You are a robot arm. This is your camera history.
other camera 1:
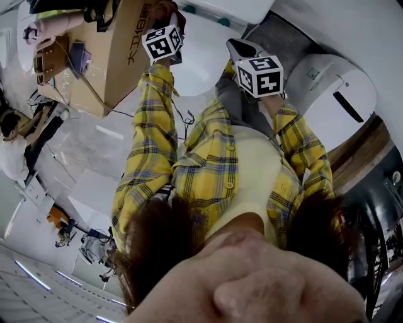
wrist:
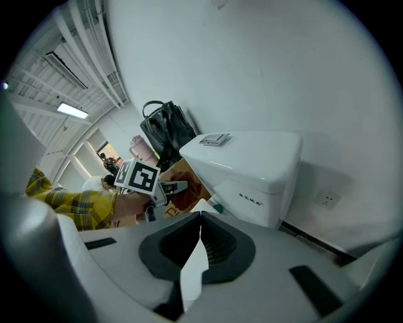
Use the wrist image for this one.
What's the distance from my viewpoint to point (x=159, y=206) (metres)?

0.205 m.

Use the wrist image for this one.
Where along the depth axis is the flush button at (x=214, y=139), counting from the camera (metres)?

0.220 m.

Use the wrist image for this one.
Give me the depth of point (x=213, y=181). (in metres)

0.255 m.

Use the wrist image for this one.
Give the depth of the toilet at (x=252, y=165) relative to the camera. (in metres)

0.122 m.

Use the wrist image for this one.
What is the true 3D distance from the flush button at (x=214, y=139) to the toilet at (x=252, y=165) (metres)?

0.122 m.

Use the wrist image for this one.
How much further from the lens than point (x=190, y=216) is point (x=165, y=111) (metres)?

0.378 m.

